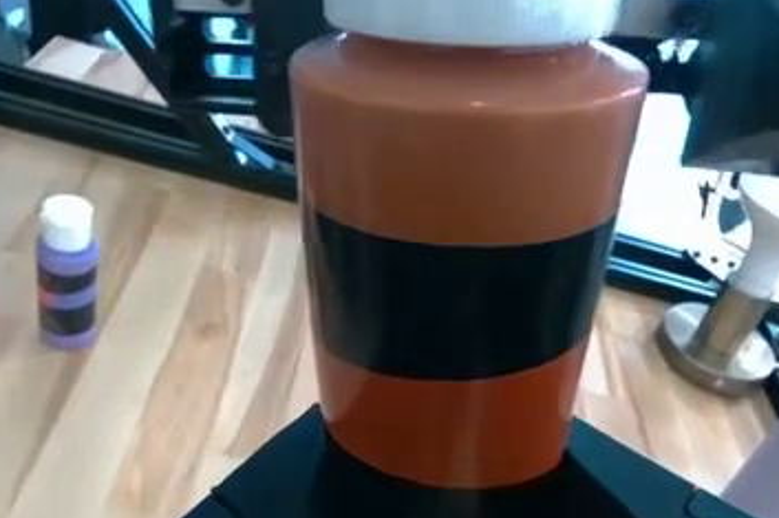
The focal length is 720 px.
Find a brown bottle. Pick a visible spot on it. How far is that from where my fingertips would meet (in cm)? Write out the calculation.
Where the fingertips would meet: pixel (447, 438), depth ≈ 10.9 cm
Brown bottle: pixel (466, 109), depth ≈ 5.9 cm
Ahead = object depth - fingertip depth = 5.9 - 10.9 = -5.0 cm
Right of the fingertips ≈ -0.3 cm
Down from the fingertips ≈ -3.6 cm
Distance = sqrt(ahead^2 + right^2 + down^2) = sqrt((-5.0)^2 + (-0.3)^2 + (-3.6)^2) = 6.2 cm
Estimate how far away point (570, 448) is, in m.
0.086
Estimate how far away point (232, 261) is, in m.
0.564
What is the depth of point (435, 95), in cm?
6.0
